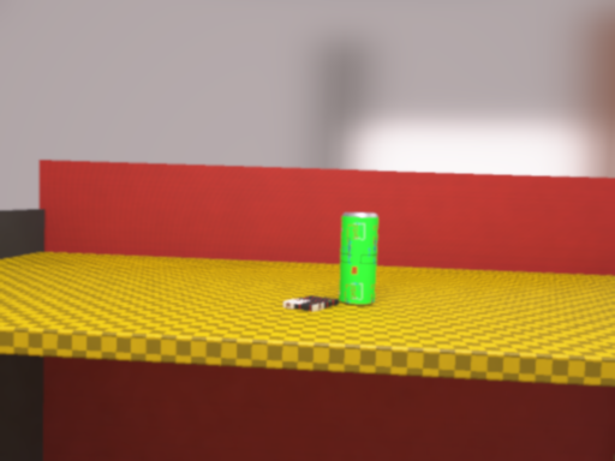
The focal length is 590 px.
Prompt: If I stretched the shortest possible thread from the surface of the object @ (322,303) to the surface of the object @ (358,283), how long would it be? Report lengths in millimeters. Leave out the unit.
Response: 5

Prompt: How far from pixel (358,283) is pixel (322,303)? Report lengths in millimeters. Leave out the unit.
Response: 62

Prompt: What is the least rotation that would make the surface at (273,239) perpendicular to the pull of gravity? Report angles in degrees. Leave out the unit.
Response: 90

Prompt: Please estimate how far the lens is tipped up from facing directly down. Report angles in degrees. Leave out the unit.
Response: 86

